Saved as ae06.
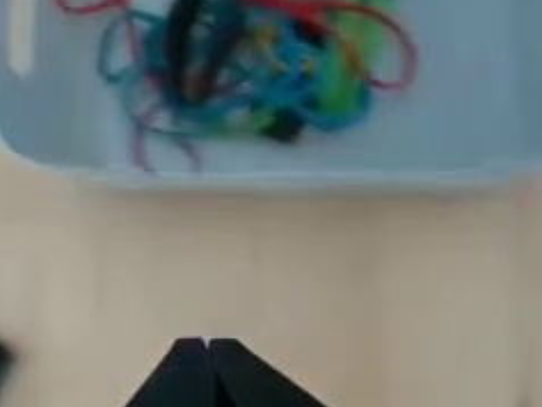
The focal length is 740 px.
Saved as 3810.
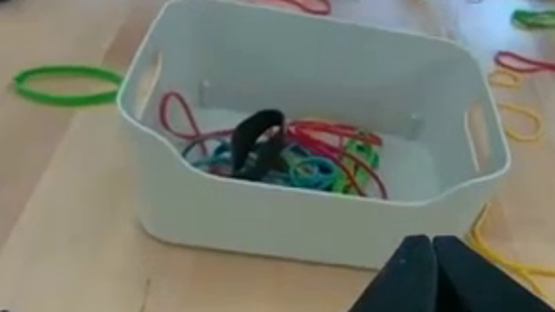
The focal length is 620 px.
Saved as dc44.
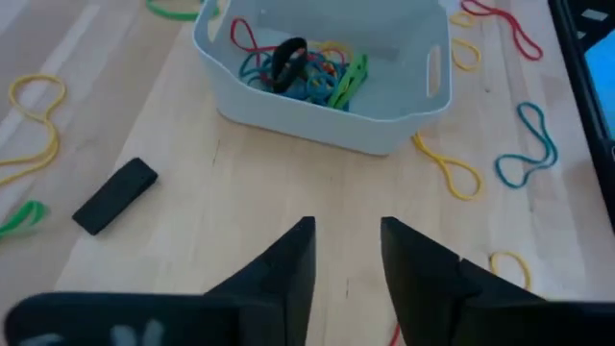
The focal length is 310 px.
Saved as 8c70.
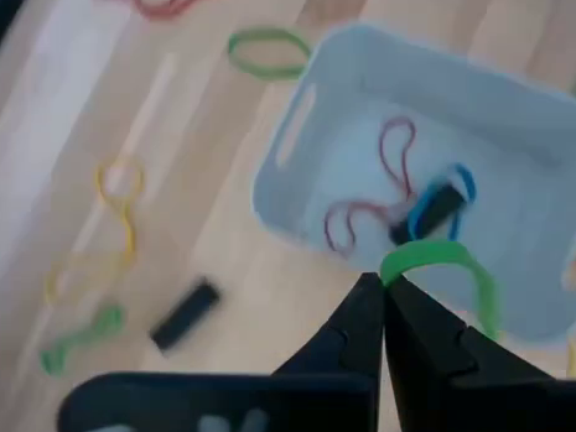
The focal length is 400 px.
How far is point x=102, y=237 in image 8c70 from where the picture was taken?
Approx. 33.6 cm
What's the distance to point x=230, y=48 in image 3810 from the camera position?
Approx. 40.3 cm
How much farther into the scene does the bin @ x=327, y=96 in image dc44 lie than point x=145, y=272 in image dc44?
Approx. 7.5 cm
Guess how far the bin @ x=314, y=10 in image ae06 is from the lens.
Approx. 30.5 cm
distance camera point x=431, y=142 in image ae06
Approx. 31.0 cm
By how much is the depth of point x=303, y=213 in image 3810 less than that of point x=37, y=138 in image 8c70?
5.3 cm
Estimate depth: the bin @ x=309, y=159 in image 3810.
Approx. 37.0 cm
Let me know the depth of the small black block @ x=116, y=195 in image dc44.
Approx. 22.3 cm
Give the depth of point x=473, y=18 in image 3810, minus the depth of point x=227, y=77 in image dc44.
39.7 cm
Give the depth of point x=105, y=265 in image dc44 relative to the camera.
Approx. 21.3 cm
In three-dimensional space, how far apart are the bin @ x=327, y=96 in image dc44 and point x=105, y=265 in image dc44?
Approx. 22.2 cm
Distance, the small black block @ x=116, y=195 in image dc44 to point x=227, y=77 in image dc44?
Approx. 11.7 cm
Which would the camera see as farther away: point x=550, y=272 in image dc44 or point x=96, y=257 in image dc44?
Point x=550, y=272 in image dc44
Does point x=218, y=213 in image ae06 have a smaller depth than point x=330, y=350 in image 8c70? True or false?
False
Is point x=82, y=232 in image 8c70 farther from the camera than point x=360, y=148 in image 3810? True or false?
False
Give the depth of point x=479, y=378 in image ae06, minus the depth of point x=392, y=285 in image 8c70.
20.4 cm
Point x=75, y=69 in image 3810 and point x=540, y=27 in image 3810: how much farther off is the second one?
Approx. 18.1 cm
